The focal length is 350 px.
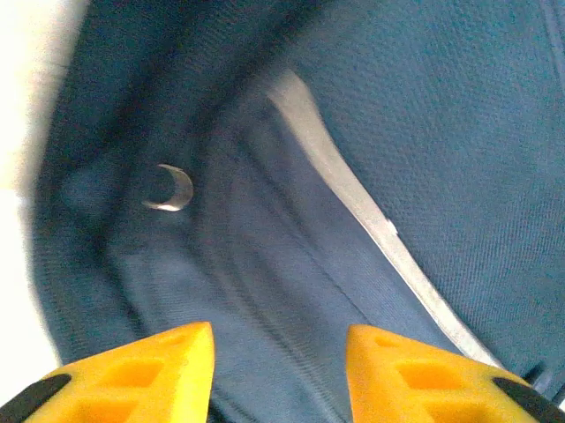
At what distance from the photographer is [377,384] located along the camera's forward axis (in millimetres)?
69

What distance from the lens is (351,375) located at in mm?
91

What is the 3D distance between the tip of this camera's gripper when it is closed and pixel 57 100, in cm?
12.8

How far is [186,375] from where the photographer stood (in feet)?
0.233

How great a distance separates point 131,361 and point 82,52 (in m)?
0.122

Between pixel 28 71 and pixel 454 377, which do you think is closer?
pixel 454 377

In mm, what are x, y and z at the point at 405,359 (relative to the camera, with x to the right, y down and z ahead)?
(27, 30, 72)

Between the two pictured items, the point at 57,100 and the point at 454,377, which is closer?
the point at 454,377

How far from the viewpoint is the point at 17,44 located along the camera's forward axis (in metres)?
0.126

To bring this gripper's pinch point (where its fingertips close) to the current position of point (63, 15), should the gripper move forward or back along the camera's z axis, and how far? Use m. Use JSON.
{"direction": "forward", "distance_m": 0.034}

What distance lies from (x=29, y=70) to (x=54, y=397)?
126mm

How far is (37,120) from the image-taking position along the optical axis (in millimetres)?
139

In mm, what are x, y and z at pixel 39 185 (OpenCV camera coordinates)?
(-103, -13, 149)

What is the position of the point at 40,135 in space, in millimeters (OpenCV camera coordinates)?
(-97, -33, 141)

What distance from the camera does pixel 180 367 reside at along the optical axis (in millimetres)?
69

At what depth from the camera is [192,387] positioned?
76 millimetres

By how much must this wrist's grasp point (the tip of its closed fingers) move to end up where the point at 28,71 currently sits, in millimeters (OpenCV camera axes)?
(-96, -89, 37)

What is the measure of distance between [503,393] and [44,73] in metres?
0.172

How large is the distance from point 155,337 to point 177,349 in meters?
0.010

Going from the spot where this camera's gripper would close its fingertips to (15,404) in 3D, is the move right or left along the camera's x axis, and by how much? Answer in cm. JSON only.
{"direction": "left", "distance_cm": 4.4}

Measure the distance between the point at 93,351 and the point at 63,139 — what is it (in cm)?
11.1

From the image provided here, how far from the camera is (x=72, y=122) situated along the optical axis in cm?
14.4

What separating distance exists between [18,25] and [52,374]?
126 millimetres

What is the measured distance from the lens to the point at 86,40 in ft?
0.436

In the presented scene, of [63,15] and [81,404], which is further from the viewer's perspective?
[63,15]
